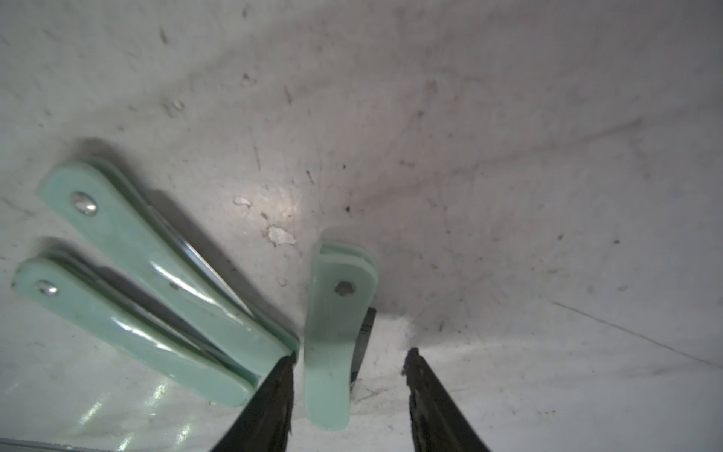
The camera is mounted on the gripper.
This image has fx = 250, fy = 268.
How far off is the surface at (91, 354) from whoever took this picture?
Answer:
approximately 120 millimeters
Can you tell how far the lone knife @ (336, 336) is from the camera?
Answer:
approximately 91 millimeters
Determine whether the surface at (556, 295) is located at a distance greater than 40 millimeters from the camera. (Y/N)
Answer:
Y
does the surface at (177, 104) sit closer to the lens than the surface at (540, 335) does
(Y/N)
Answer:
Y
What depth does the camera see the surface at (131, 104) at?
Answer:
approximately 66 millimeters
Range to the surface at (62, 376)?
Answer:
approximately 131 millimeters
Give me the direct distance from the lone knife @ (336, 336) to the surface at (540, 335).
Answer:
approximately 78 millimeters
